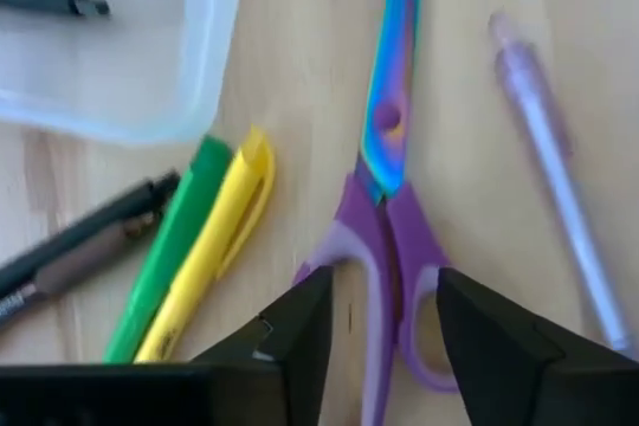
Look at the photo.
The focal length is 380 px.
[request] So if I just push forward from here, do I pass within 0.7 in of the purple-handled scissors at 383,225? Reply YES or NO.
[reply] YES
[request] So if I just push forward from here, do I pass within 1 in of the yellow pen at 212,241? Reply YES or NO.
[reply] NO
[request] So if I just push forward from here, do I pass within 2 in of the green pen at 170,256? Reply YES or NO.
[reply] NO
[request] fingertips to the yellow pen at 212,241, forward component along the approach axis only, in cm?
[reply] Approx. 2 cm.
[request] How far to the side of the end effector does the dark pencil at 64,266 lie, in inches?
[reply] I'd say 4 in left.
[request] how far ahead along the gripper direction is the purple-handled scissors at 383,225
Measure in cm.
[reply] 3 cm.
